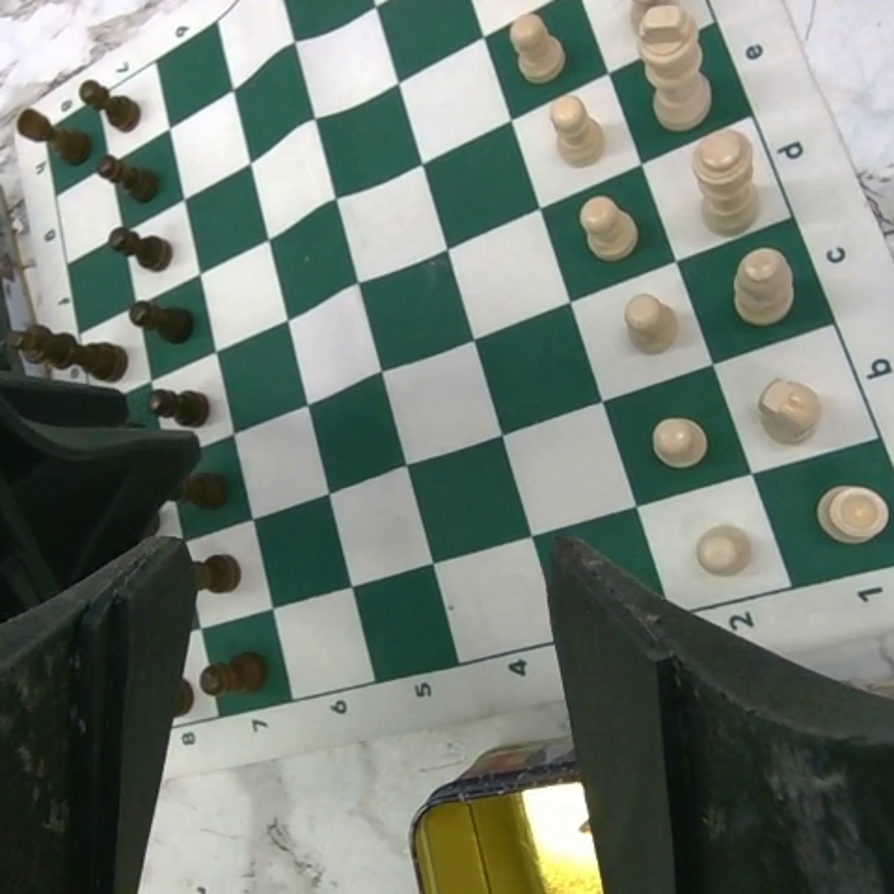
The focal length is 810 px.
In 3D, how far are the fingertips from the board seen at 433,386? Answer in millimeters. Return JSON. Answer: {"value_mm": 160}
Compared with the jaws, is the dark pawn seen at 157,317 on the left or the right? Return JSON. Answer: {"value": "left"}
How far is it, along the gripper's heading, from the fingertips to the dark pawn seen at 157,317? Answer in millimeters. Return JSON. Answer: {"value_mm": 179}
